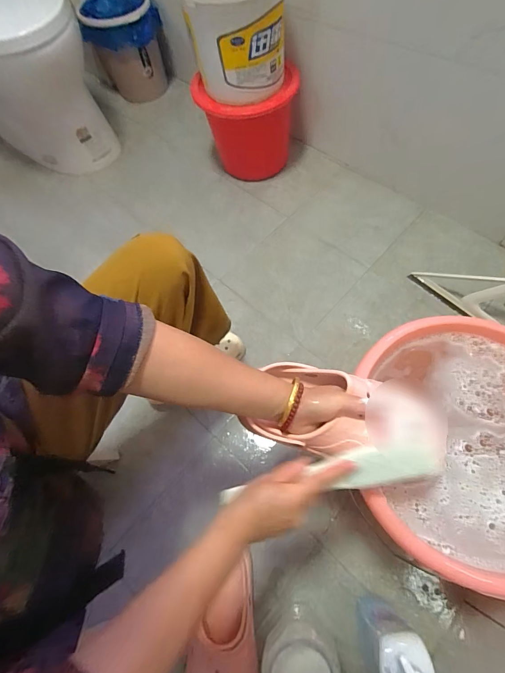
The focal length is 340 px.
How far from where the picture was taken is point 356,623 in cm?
62.1

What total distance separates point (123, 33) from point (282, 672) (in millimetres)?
1953

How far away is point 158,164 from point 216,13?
65.5 cm

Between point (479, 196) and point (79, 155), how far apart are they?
1343 millimetres

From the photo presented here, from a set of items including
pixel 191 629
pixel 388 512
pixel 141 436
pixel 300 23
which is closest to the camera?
pixel 191 629

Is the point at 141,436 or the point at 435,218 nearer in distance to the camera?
the point at 141,436

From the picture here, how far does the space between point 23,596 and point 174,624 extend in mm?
162

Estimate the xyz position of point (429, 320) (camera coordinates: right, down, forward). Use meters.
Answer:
(0.279, -0.026, 0.518)

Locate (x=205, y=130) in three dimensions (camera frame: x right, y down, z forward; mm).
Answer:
(-181, -815, 1326)

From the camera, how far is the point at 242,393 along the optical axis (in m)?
0.371

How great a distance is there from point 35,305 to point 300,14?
1.111m

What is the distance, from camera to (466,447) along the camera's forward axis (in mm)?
464

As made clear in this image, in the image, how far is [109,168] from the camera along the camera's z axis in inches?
51.89

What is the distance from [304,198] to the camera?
1105 millimetres

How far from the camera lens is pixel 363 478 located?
388 mm

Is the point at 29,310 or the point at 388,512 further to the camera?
the point at 388,512

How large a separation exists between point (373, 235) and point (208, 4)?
0.692 meters

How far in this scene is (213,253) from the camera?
103.6 cm

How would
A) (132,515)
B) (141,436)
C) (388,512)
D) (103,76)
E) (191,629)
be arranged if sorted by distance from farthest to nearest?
(103,76) > (141,436) > (132,515) > (388,512) > (191,629)

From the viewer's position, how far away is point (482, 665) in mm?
531

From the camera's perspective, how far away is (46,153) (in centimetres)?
128.7

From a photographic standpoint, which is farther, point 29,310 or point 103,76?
point 103,76

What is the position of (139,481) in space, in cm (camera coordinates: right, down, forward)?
(-24.2, 31.2, 78.7)
